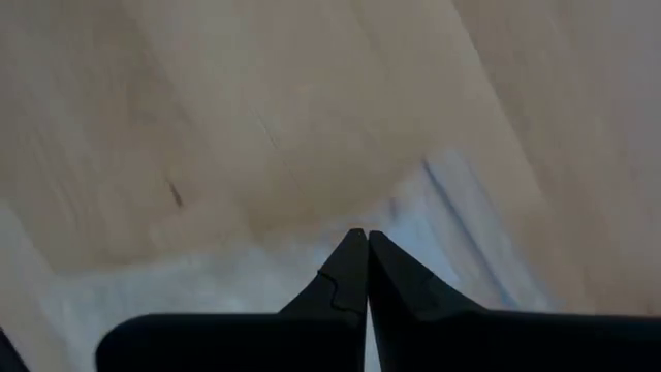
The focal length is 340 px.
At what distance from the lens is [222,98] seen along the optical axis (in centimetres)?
14.7

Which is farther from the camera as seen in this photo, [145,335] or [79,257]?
[79,257]

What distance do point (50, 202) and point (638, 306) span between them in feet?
0.93

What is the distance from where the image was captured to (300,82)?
148 millimetres

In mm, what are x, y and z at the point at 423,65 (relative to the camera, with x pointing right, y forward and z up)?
(41, 152, 55)

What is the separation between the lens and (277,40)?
0.481 ft

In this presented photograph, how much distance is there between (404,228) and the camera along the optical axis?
154 millimetres

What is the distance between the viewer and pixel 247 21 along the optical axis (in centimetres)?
14.5

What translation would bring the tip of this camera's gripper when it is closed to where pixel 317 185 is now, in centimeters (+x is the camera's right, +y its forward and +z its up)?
(-1.8, 4.3, 1.9)

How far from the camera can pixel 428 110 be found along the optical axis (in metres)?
0.15

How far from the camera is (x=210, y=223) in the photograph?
0.15m

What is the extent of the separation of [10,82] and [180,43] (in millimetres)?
73

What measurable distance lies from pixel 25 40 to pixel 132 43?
44 mm

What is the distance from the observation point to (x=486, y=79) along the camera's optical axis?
0.15 m

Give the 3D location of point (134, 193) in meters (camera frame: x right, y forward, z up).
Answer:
(-0.088, 0.147, -0.003)

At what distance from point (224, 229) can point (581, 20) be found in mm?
192

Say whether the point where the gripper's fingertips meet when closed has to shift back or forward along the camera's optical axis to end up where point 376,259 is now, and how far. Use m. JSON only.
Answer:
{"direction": "back", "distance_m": 0.027}

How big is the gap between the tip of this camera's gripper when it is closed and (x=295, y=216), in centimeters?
5.1

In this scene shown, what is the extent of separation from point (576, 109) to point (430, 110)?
0.236ft

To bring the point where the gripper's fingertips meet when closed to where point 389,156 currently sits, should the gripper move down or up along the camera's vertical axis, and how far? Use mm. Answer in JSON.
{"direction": "up", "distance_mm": 33}

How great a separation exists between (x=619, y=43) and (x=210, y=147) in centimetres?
19.7

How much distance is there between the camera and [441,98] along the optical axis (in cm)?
15.3

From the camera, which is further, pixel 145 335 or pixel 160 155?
pixel 160 155

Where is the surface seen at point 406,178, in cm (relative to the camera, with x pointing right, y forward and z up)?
(3.3, 15.4, 0.4)

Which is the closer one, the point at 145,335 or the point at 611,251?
the point at 145,335
